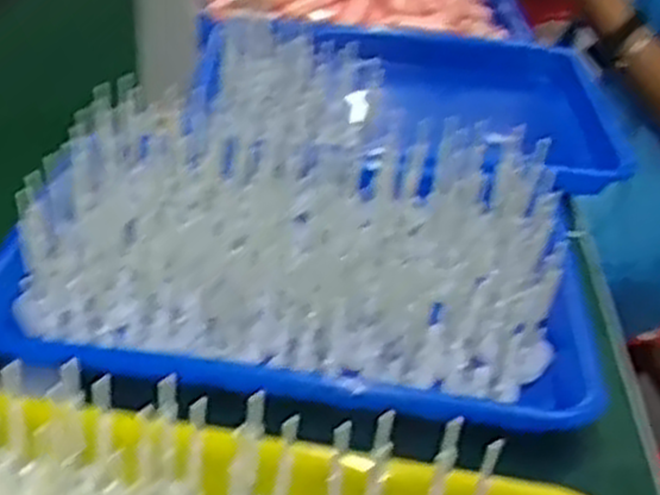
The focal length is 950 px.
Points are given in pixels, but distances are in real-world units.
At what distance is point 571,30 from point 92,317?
84.6 cm

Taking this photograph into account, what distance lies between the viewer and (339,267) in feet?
1.777

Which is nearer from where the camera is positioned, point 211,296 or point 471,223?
point 211,296

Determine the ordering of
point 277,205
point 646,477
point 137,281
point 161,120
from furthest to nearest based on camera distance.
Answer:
point 161,120 > point 277,205 > point 137,281 > point 646,477

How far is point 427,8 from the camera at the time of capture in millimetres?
967

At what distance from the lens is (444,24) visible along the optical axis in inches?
36.52

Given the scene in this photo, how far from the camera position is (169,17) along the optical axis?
0.739m

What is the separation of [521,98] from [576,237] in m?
0.208

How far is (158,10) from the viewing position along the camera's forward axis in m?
0.737

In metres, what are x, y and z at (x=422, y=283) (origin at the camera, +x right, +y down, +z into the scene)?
(0.054, 0.022, 0.560)

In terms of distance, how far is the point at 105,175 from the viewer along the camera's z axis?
1.911 feet

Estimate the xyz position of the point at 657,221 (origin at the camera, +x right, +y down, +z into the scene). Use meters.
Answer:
(0.380, -0.028, 1.134)

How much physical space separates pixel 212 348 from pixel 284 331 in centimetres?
4.1

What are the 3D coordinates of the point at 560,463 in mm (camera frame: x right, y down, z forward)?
(115, 108, 472)

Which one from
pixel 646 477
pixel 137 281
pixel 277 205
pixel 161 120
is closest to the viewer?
pixel 646 477

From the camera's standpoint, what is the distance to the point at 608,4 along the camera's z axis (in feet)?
3.563

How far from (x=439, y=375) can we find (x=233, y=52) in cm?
35.7

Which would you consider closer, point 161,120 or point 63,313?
point 63,313

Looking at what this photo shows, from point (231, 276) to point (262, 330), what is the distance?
1.81 inches

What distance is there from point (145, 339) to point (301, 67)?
306 millimetres

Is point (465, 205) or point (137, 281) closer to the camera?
point (137, 281)

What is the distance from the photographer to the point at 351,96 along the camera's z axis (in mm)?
706

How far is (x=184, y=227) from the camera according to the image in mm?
573
